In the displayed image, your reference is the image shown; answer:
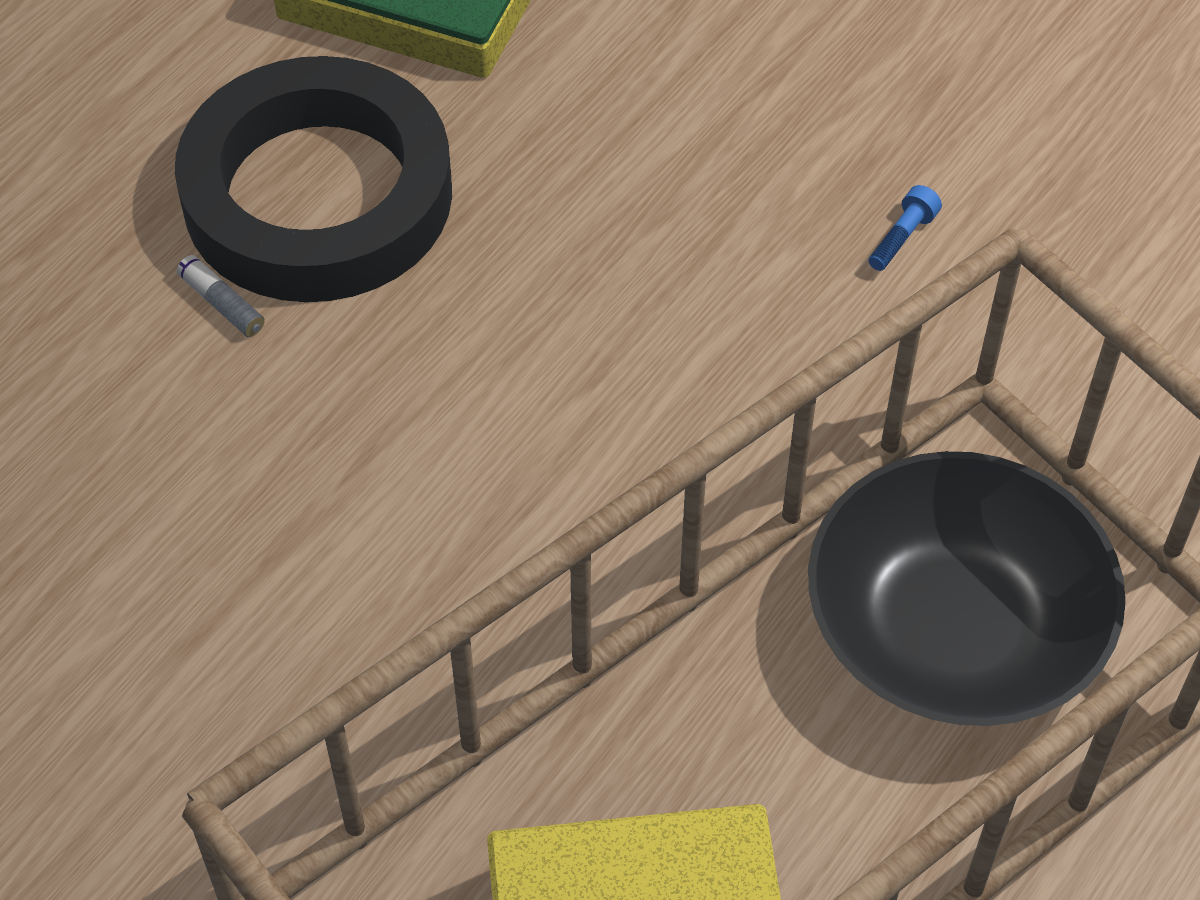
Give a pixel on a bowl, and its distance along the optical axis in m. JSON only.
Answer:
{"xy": [966, 588], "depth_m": 0.861}

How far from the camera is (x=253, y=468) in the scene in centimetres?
89.6

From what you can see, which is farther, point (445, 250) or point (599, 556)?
point (445, 250)

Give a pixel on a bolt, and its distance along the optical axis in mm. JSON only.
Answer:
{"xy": [914, 213], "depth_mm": 951}

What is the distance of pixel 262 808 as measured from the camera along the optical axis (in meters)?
0.817

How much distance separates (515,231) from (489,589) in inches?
9.93

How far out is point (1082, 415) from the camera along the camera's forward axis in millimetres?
855

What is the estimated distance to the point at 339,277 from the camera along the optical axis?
3.048 feet

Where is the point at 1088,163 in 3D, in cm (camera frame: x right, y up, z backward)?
(20.8, 12.2, -98.0)

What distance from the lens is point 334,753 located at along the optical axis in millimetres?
744

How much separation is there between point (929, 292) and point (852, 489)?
86 millimetres

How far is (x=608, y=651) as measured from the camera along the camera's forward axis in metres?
0.838

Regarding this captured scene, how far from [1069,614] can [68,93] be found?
0.484 m

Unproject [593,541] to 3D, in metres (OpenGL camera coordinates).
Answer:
(-0.002, -0.030, -0.760)

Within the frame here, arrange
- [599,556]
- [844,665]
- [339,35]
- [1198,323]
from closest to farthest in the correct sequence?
[844,665], [599,556], [1198,323], [339,35]

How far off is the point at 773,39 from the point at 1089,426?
260mm

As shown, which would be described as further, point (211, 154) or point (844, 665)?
point (211, 154)

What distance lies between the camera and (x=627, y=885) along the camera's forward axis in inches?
30.17

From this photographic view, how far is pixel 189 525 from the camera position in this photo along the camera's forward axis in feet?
2.892
